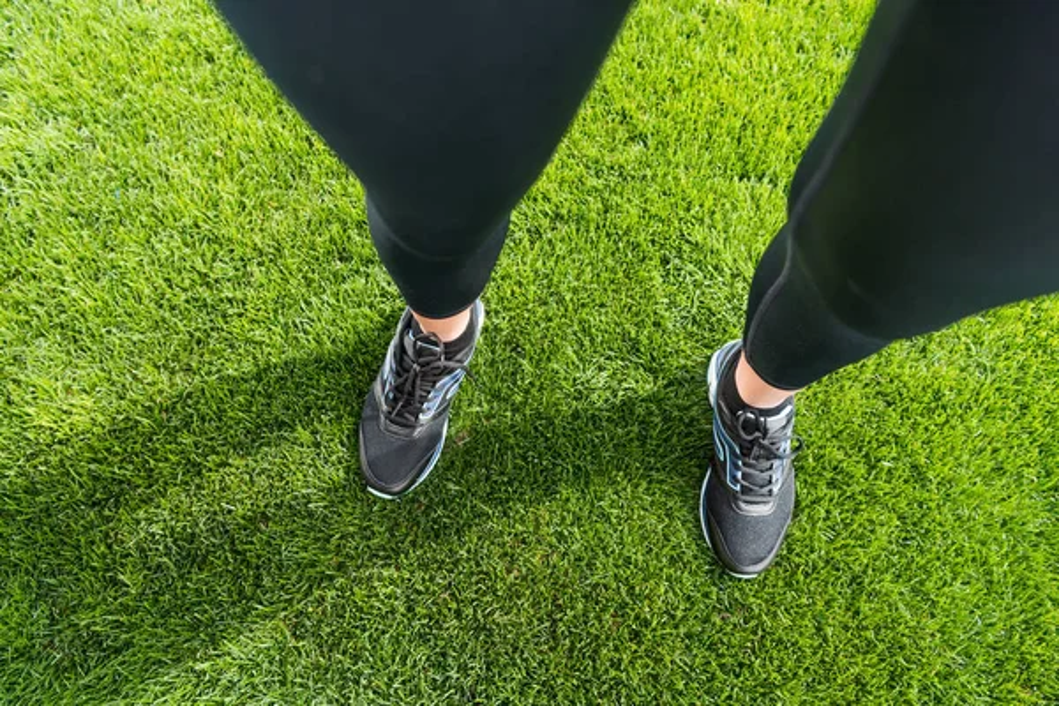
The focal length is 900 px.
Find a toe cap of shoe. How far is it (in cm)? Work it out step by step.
Pixel: (394, 452)
Opposite edges: (360, 431), (424, 472)
Size in the image = sqrt((424 - 360)^2 + (472 - 431)^2) = 76 px
Real size ≈ 8.0 cm
Distance = focal length * real size / size in the image = 900 * 8.0 / 76 = 94.7 cm
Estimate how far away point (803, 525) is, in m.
0.986
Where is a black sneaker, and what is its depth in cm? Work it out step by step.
Pixel: (747, 477)
Opposite edges: (738, 341), (751, 578)
Size in the image = sqrt((751 - 738)^2 + (578 - 341)^2) = 237 px
Real size ≈ 25.2 cm
Distance = focal length * real size / size in the image = 900 * 25.2 / 237 = 95.7 cm
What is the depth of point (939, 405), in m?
1.041
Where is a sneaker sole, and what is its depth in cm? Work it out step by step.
Pixel: (710, 470)
Opposite edges: (713, 353), (729, 574)
Size in the image = sqrt((729 - 713)^2 + (574 - 353)^2) = 222 px
Real size ≈ 25.2 cm
Distance = focal length * real size / size in the image = 900 * 25.2 / 222 = 102.2 cm
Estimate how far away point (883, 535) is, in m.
0.980
